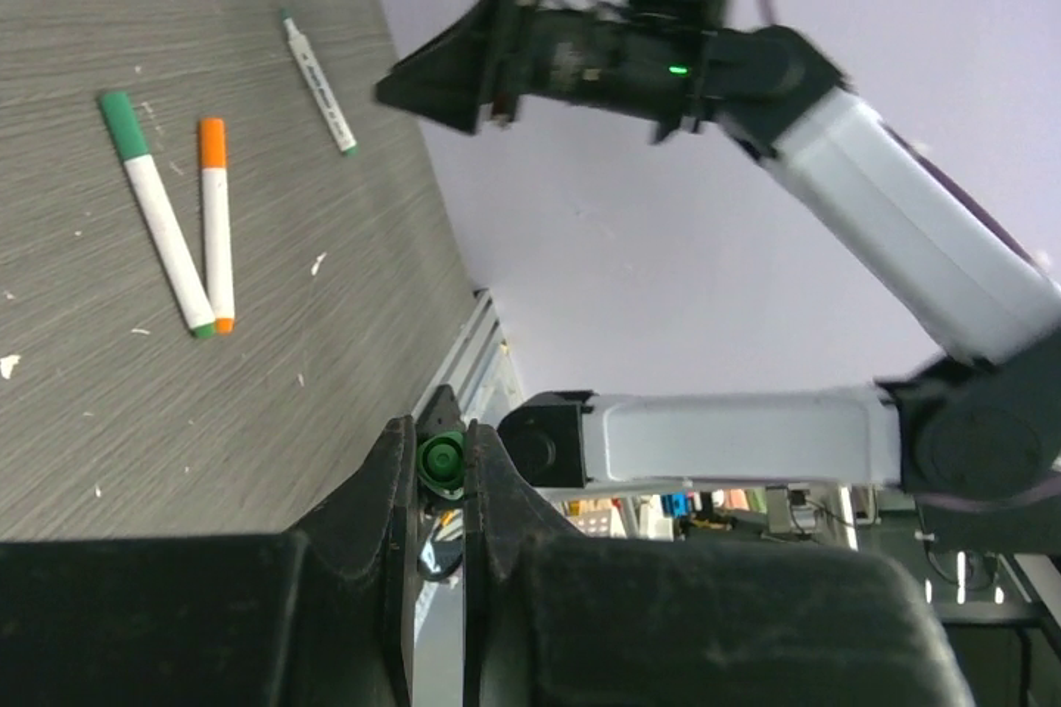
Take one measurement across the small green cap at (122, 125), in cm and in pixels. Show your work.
True span ≈ 3.1 cm
Endpoints: (110, 91), (134, 156)
Apparent span = √((134 - 110)² + (156 - 91)²) = 69 px
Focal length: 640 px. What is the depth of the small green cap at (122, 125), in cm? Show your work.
Distance from the camera = focal length × true span / apparent span = 640 × 3.1 / 69 = 28.8 cm
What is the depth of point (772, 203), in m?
0.656
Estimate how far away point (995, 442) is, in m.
0.366
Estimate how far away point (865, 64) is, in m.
0.577
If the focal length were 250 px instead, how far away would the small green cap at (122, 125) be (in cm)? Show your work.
Distance from the camera = focal length × true span / apparent span = 250 × 3.1 / 69 = 11.2 cm
